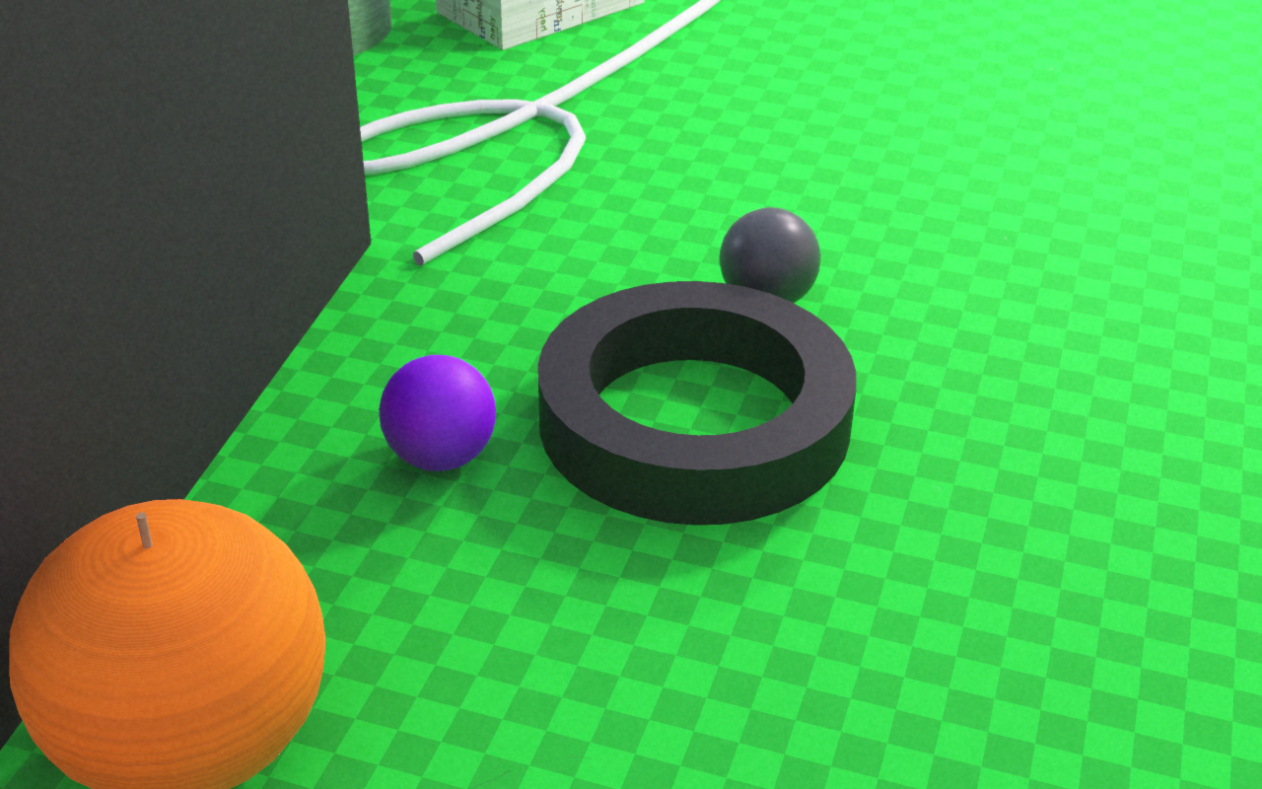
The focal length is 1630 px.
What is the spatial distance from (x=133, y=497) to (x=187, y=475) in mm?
36

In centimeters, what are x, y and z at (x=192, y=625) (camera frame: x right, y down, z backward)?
(-11.0, 5.8, -40.8)

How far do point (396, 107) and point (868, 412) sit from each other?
0.31 m

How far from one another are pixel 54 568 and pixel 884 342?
12.97 inches

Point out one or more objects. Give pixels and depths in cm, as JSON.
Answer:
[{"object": "ball", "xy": [771, 253], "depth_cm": 62.0}]

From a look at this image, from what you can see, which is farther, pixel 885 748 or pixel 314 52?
pixel 314 52

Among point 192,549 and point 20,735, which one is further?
point 20,735

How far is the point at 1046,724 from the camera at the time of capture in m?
0.48

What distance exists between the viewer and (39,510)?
18.25 inches

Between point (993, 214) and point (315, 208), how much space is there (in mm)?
291

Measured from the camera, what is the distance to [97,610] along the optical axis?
40.8 cm

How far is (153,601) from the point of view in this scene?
0.41 m

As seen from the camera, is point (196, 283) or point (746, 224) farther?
point (746, 224)

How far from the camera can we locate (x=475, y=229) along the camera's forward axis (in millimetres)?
685

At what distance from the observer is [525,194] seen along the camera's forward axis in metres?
0.70

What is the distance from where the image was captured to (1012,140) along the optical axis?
763 mm

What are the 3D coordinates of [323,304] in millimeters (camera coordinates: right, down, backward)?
(-121, -36, -643)

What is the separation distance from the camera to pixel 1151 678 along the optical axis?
0.49 meters
